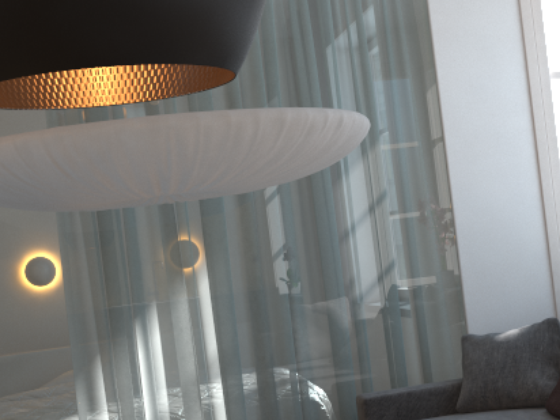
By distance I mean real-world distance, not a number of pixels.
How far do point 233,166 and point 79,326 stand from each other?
6.04ft

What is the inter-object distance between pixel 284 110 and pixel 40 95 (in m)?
2.28

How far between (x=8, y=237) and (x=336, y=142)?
6.37 ft

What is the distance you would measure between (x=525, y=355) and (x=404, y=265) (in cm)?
79

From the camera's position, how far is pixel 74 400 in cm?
528

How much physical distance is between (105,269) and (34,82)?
13.1 feet

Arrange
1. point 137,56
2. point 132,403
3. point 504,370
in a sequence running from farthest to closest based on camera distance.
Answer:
point 132,403 → point 504,370 → point 137,56

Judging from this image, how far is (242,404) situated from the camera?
5389mm

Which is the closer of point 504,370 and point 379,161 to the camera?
point 504,370

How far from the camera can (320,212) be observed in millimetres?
5485

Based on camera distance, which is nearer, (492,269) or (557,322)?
(557,322)

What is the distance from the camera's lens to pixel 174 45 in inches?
45.4

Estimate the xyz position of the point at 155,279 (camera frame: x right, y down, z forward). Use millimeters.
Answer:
(-538, 306, 5359)

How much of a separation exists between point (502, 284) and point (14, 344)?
220cm

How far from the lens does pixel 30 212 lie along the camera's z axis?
5.30 metres

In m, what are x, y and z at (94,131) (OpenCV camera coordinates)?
(-0.52, -0.22, 3.51)

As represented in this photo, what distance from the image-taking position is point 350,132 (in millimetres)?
3952

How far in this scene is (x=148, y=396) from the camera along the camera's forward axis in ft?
17.5

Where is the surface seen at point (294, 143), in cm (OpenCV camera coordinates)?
(5, -20, 374)

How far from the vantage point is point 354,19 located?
555 centimetres

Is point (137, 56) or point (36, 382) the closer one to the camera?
point (137, 56)

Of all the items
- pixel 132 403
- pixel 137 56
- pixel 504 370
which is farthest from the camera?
pixel 132 403

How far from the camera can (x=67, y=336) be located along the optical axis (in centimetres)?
529
